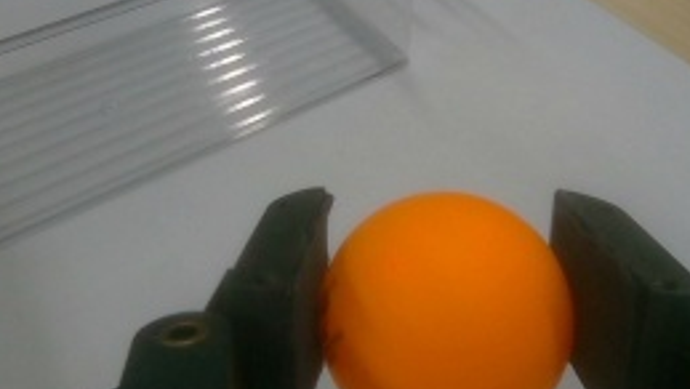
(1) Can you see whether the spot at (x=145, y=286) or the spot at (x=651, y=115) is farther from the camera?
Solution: The spot at (x=651, y=115) is farther.
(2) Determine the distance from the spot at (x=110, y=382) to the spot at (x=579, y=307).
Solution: It comes to 15.2 cm.
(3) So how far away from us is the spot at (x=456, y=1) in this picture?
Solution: It's about 29.6 cm away.
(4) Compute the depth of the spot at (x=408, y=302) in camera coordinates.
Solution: It's 7.1 cm away.
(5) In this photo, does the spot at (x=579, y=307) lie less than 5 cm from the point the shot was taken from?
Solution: No
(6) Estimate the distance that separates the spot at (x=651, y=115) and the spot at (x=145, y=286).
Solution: Close to 21.5 cm.
